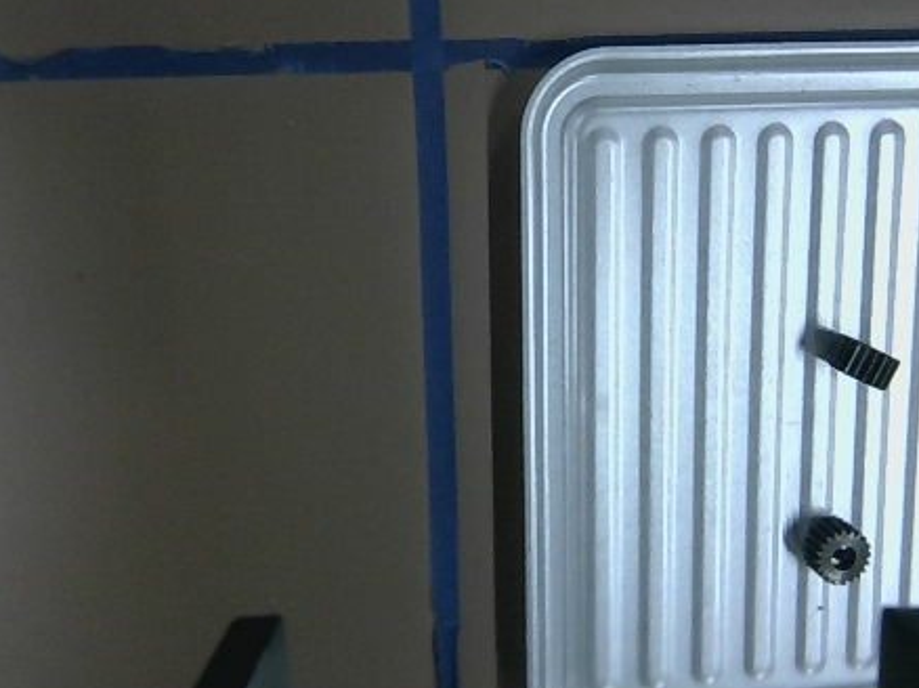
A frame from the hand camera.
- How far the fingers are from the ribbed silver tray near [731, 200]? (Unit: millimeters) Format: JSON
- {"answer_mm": 206}
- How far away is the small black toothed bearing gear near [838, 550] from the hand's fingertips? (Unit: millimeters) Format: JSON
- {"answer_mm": 230}
